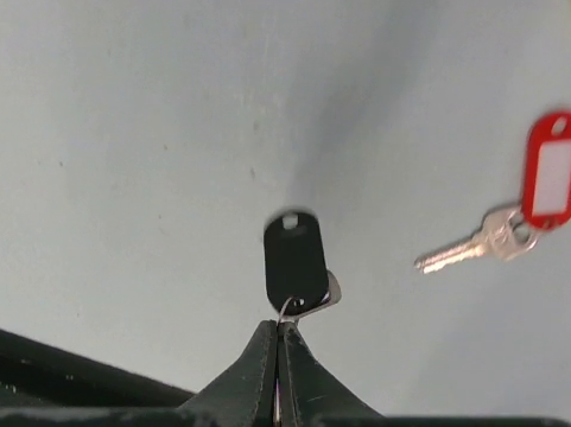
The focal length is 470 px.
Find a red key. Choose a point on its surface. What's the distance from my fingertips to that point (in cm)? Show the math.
Where the fingertips would meet: pixel (278, 330), depth ~ 14.9 cm
Red key: pixel (557, 139), depth ~ 18.2 cm
Ahead = object depth - fingertip depth = 18.2 - 14.9 = 3.3 cm
Right of the fingertips ~ 11.1 cm
Down from the fingertips ~ -7.2 cm
Total distance = sqrt(ahead**2 + right**2 + down**2) = sqrt(3.3**2 + 11.1**2 + (-7.2)**2) = 13.6 cm
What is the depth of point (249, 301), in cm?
23.7
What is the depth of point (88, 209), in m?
0.222
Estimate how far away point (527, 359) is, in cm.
23.5
